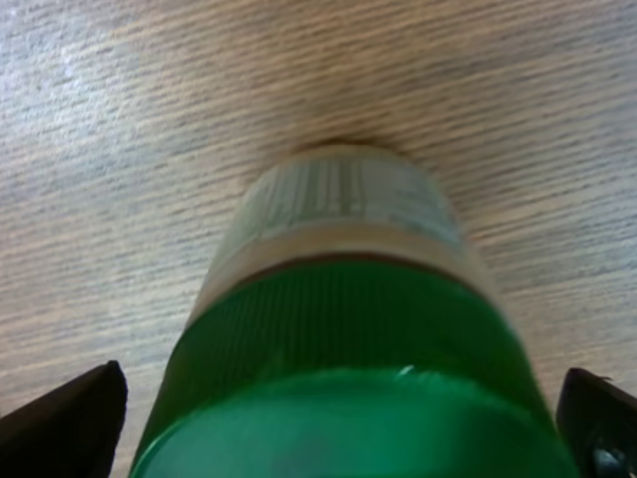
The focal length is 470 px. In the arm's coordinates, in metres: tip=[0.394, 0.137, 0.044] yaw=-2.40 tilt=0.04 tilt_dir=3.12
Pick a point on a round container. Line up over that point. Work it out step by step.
Round container: at (347, 372)
Spot straight below the gripper: (337, 250)
Offset right in the picture ≈ 0.000 m
Offset up in the picture ≈ 0.028 m, ignoring height (the point only appears below the landing spot because of the viewpoint)
Picture right, in the arm's axes = (cos(yaw), sin(yaw)) = (cos(-2.40), sin(-2.40)) = (-0.737, -0.675)
Picture up, in the arm's axes = (-sin(yaw), cos(yaw)) = (0.675, -0.737)
Move = offset right · picture right + offset up · picture up = 0.000 · (-0.737, -0.675) + 0.028 · (0.675, -0.737) = (0.019, -0.021) m
Target = tip + move = (0.394, 0.137) + (0.019, -0.021) = (0.413, 0.116) m
Distance to move = √(0.019² + (-0.021)²) = 0.028 m
Lined up before moving (within 0.02 m)? 0.028 ≥ 0.02, so no
